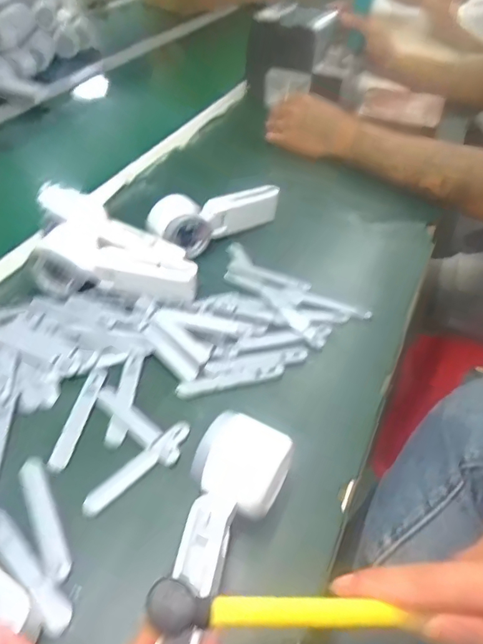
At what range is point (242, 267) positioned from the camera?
54.6 cm

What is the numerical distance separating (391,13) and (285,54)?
33.38 inches

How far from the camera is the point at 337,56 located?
856 millimetres

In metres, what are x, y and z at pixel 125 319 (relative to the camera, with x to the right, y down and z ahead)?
(-0.111, -0.002, 0.470)

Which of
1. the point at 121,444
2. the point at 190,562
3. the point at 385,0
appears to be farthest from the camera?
the point at 385,0

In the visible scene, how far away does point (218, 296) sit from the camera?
50.2 cm

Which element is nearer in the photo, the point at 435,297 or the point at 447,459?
the point at 447,459

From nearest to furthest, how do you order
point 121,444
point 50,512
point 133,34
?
point 50,512, point 121,444, point 133,34

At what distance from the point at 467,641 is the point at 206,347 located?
0.292 metres

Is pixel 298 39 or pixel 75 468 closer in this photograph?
pixel 75 468

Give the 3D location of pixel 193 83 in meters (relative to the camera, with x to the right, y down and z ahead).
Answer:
(-0.165, -0.814, 1.676)

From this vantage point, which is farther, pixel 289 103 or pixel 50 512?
pixel 289 103

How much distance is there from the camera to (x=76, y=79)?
3.595 feet

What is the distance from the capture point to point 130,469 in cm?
37.3

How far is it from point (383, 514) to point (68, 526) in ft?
0.854

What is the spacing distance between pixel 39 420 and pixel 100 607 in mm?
157

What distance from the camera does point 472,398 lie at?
420mm

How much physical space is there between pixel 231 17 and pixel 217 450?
4.765ft

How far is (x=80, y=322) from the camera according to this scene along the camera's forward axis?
18.43 inches

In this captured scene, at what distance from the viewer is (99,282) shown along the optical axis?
50.4 centimetres

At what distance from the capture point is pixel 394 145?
69.0 cm

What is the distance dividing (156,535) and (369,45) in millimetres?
893

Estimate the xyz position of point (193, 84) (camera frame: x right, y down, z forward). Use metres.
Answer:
(-0.165, -0.812, 1.677)
